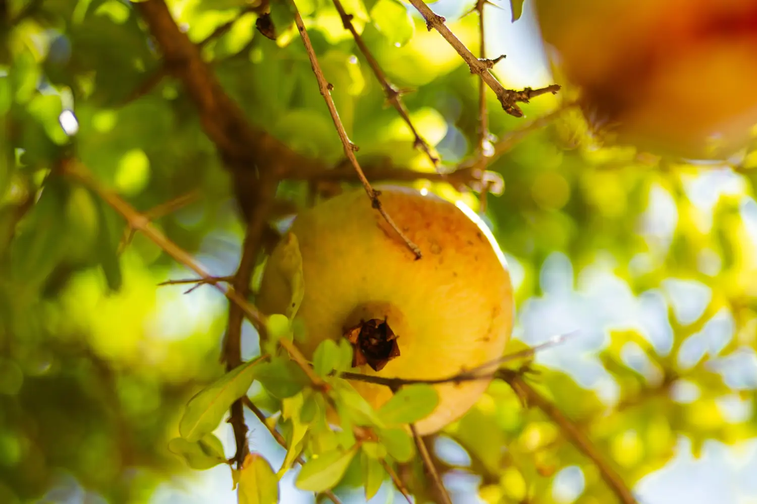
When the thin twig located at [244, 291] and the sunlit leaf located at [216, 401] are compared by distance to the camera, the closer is the sunlit leaf.
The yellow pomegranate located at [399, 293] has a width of 8.5 cm.
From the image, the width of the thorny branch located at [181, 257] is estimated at 0.5 cm.
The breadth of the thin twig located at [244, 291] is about 0.7 cm.
